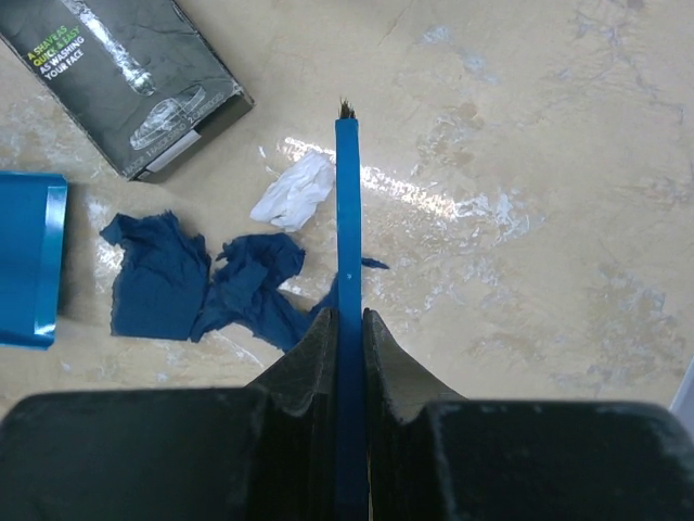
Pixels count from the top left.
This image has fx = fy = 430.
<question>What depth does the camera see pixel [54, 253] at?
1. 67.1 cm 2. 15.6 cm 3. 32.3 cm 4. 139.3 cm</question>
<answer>3</answer>
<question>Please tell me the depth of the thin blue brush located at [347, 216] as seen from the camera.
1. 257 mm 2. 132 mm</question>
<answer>2</answer>
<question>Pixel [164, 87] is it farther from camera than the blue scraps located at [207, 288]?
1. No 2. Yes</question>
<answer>1</answer>
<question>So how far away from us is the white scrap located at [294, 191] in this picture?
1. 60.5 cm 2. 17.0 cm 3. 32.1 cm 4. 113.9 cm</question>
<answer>3</answer>
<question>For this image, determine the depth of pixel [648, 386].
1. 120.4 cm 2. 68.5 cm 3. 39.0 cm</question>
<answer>3</answer>
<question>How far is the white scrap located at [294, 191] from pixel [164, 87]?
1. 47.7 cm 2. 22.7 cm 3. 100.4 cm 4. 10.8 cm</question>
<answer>4</answer>
